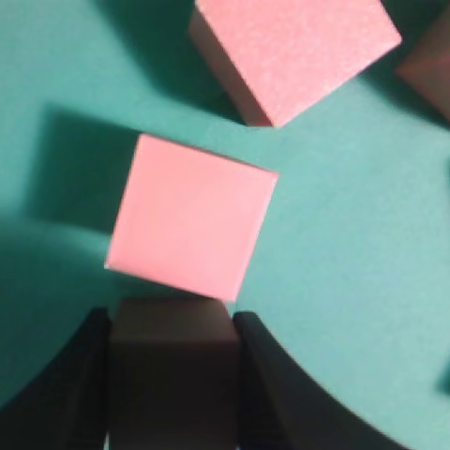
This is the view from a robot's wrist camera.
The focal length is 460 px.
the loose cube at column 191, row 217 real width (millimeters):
30
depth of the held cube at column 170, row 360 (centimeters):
9.6
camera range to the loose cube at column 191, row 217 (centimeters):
9.7
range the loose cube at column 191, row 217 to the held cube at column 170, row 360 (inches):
1.2
